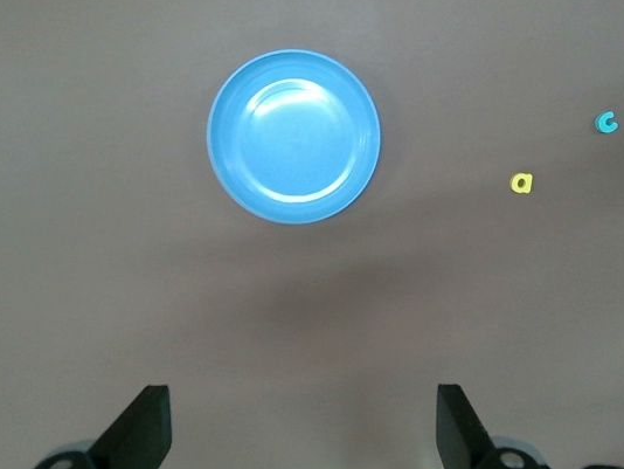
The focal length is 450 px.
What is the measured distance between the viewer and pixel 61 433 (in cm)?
63.9

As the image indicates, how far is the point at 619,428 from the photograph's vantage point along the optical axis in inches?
25.25

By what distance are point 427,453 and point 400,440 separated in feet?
0.151

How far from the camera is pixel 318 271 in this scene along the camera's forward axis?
0.583 metres

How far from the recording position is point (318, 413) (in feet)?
2.075

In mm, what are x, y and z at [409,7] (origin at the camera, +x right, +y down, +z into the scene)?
(112, -260, 505)

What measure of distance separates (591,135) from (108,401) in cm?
71.9

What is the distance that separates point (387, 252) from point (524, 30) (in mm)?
309

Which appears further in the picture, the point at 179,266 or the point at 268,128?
the point at 179,266

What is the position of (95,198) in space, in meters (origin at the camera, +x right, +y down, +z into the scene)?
(-0.263, -0.044, 0.559)

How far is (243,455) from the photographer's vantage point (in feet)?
2.128

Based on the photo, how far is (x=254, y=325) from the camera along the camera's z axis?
1.970ft

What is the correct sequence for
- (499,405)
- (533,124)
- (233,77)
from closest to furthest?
1. (233,77)
2. (533,124)
3. (499,405)

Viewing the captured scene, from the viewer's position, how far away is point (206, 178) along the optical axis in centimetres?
55.4

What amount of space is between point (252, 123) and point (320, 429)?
425mm

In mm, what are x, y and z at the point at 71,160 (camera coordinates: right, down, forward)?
(-286, -88, 549)

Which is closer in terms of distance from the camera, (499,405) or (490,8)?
(490,8)

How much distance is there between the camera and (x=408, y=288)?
588 mm

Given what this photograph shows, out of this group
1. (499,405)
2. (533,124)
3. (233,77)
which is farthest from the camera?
(499,405)

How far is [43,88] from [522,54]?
0.561 m

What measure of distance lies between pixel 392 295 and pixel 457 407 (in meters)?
0.465

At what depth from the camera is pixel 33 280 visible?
585 millimetres

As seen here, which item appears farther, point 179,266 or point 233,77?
point 179,266
